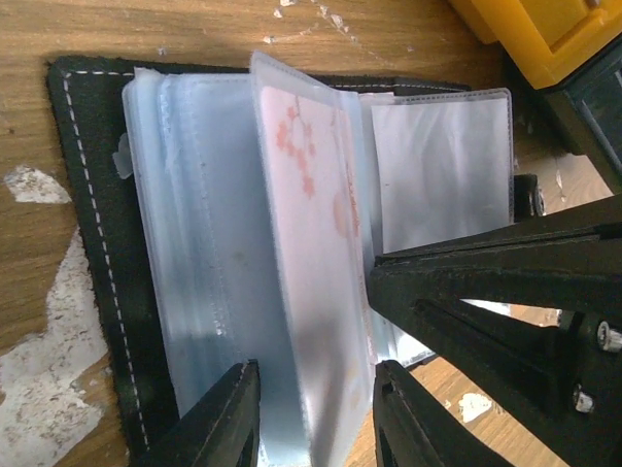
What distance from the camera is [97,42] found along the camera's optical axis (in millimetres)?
86

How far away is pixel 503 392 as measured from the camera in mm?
109

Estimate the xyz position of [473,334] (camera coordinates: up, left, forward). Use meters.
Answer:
(-0.030, -0.048, 0.119)

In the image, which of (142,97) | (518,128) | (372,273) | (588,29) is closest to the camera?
(142,97)

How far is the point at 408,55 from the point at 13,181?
13.3 centimetres

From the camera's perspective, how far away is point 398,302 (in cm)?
12.2

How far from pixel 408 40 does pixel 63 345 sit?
14.7 cm

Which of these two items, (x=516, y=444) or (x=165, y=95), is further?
(x=516, y=444)

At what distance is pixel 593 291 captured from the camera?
0.274 feet

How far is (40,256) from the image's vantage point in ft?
0.260

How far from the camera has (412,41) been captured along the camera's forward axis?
0.504 feet

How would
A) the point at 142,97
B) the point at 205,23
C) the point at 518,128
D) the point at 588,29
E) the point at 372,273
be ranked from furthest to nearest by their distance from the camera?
1. the point at 518,128
2. the point at 588,29
3. the point at 372,273
4. the point at 205,23
5. the point at 142,97

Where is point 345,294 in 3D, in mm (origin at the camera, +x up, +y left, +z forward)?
(-16, -9, 107)

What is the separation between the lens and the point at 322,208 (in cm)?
9.8

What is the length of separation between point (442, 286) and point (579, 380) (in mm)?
38

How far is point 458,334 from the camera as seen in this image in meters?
0.118

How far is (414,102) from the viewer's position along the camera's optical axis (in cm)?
13.9

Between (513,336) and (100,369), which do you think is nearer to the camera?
(100,369)

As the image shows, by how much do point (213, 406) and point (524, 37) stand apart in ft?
0.507

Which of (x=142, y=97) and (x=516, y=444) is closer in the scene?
(x=142, y=97)

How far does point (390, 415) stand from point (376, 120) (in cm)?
8.7

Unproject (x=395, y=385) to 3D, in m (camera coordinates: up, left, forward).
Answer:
(-0.030, -0.017, 0.078)

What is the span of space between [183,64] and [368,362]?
3.75 inches
